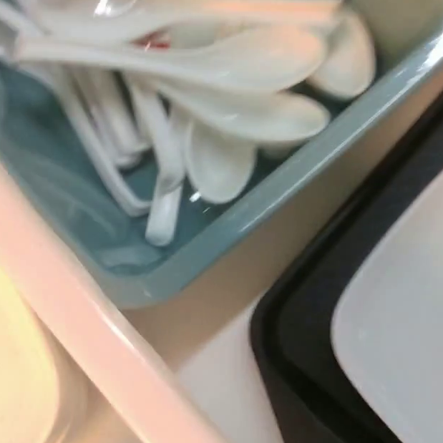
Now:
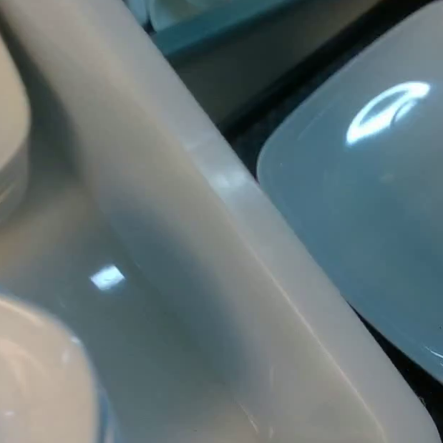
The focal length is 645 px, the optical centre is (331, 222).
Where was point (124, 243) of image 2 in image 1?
hidden
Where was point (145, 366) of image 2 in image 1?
out of view
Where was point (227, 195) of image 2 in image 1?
out of view
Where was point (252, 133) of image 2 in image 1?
[321, 273]
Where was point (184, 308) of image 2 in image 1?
out of view
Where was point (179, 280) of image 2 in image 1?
out of view
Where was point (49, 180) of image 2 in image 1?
hidden
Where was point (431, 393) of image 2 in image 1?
out of view
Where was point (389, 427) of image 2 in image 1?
out of view
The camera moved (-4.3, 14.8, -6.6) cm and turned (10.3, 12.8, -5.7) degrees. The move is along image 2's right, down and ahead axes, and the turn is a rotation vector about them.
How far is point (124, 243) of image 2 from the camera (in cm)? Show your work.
Match in image 1: hidden, so can't triangulate
Estimated depth ≈ 36.9 cm
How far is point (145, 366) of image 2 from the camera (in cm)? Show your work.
Match in image 1: out of view, so can't triangulate
Estimated depth ≈ 35.1 cm
